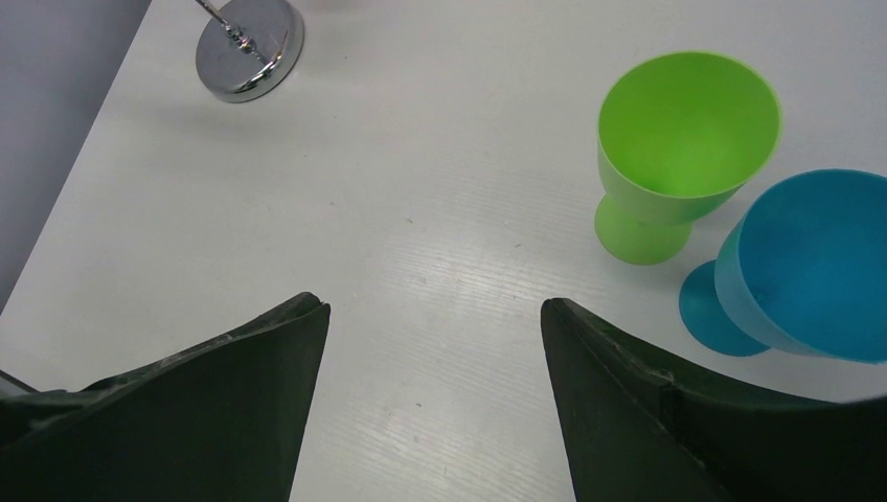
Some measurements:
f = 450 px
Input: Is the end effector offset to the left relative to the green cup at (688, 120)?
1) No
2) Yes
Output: 2
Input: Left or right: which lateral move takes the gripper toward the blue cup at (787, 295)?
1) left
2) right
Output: 2
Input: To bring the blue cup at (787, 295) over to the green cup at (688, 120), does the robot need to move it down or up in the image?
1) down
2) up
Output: 2
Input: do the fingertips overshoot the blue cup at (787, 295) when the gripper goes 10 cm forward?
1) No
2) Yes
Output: 2
